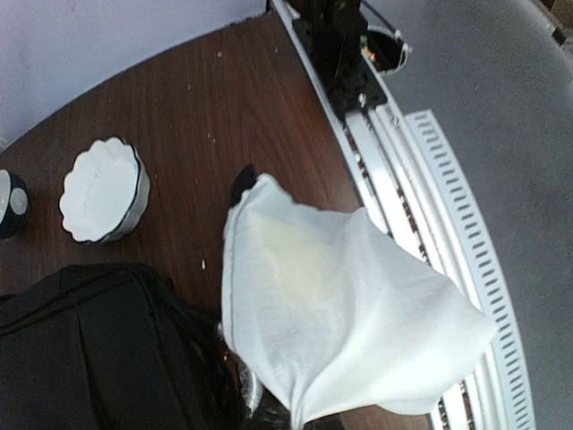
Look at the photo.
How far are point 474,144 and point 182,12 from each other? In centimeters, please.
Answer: roughly 48.3 centimeters
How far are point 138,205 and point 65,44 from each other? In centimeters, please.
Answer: roughly 37.0 centimeters
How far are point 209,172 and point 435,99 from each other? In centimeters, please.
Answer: roughly 30.0 centimeters
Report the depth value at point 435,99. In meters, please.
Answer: roughly 0.338 meters
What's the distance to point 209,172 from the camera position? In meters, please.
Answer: roughly 0.347 meters
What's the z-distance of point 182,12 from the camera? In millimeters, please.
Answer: roughly 388 millimeters
